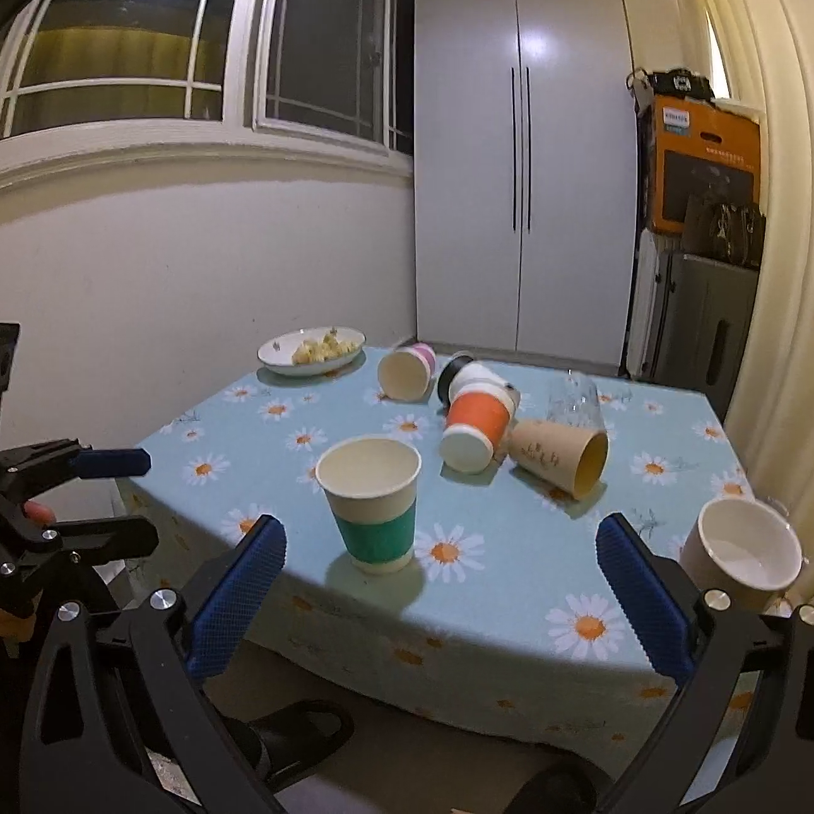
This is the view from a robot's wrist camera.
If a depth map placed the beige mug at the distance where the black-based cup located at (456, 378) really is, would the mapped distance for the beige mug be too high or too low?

too high

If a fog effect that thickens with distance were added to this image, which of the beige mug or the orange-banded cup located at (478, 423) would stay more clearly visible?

the beige mug

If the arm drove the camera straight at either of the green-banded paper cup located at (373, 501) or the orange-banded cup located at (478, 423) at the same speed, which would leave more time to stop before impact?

the orange-banded cup

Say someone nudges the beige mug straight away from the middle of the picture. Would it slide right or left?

right

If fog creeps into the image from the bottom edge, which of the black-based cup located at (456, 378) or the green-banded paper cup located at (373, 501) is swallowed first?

the green-banded paper cup

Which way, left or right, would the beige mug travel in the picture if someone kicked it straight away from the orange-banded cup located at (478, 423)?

right

